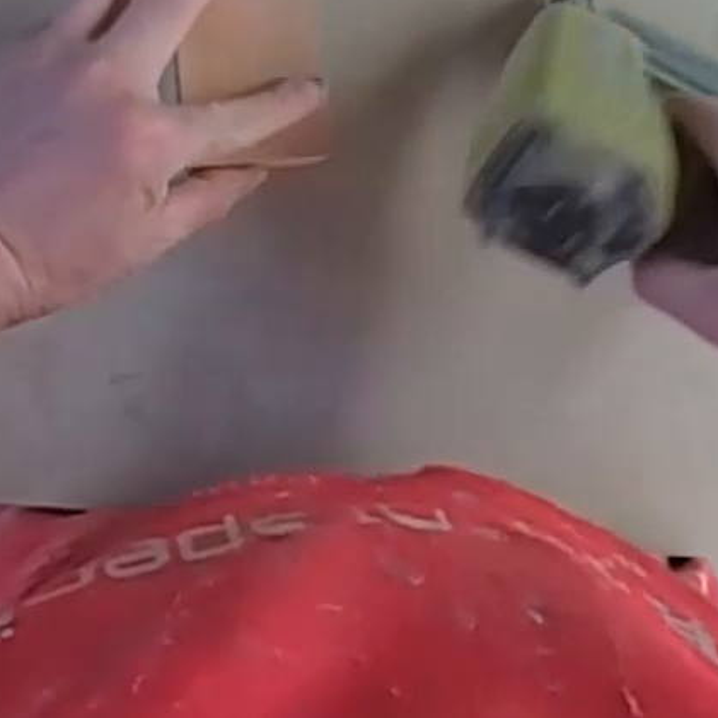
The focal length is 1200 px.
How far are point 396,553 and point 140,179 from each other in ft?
0.531

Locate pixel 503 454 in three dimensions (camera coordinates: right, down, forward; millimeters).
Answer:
(66, 42, 556)

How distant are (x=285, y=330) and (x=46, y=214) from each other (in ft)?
0.522

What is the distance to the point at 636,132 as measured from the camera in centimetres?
40.1

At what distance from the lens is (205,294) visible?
516 mm

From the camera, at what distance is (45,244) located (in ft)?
1.297

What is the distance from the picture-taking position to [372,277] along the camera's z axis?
0.537 m

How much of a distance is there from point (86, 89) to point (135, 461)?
192mm

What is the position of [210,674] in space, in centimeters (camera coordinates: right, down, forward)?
(-3.0, 6.2, 24.7)

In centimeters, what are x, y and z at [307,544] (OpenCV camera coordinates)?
(-1.3, 4.4, 30.2)

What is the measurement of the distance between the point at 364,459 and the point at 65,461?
13.1 cm

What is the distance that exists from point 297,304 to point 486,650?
277 mm

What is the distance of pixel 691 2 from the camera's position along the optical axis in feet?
1.781

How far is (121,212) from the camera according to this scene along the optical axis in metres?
0.398

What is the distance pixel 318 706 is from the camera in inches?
9.86

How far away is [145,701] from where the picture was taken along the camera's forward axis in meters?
0.237

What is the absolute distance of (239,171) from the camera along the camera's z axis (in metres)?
0.461
